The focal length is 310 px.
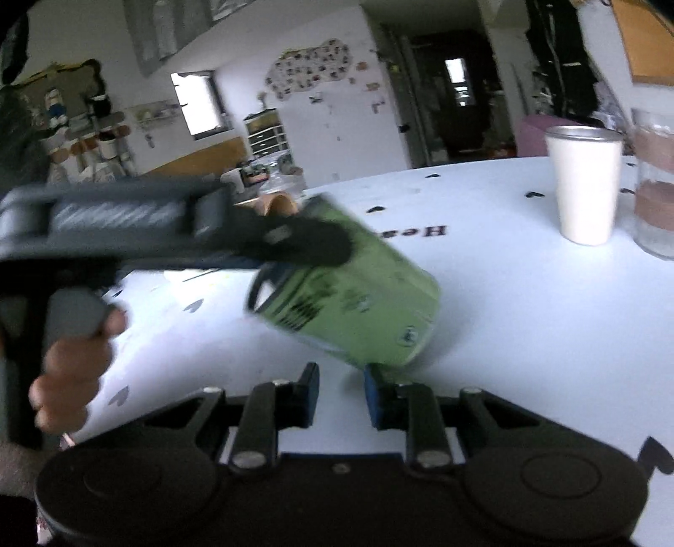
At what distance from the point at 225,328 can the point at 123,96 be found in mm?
2706

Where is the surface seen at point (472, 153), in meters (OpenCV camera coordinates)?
(1.764, -1.902, 3.779)

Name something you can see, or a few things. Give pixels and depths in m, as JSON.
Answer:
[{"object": "white table", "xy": [527, 319], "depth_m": 0.182}, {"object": "green cup", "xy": [350, 302], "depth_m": 0.126}]

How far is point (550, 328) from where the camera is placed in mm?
168

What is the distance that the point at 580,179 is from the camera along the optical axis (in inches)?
7.61

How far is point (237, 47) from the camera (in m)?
2.187

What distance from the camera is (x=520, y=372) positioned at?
0.152 meters

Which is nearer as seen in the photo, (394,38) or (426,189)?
(426,189)

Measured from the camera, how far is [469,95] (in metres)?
3.423

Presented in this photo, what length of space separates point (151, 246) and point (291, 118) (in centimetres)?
321.6

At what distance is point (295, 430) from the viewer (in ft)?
0.541

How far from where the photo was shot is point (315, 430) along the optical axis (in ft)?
0.532

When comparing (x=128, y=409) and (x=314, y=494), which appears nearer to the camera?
(x=314, y=494)

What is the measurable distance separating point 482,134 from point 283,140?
271.2 centimetres

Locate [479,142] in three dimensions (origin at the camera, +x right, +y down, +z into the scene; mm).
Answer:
(1884, -2076, 3721)

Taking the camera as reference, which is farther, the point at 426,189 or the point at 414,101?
the point at 414,101

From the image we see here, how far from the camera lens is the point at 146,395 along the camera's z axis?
22.5 cm

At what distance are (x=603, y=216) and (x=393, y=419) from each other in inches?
10.26
